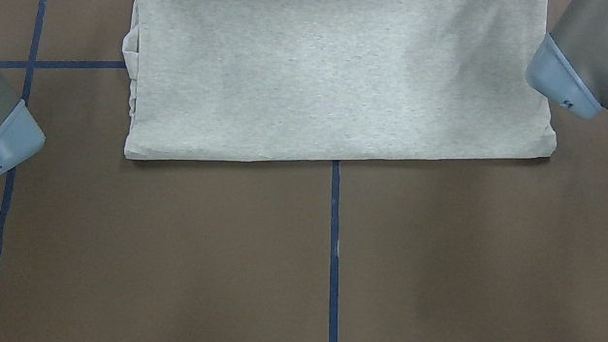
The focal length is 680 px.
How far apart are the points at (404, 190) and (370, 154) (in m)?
0.061
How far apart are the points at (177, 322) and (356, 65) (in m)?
0.389
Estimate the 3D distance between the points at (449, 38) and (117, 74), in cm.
44.0
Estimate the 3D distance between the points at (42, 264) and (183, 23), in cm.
34.7
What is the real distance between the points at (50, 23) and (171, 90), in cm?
20.8
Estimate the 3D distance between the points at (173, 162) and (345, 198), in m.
0.222
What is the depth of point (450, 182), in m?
0.844
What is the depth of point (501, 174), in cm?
85.1
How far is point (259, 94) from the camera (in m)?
0.871
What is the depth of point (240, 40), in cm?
89.9
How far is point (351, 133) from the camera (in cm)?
85.1
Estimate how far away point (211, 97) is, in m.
0.875
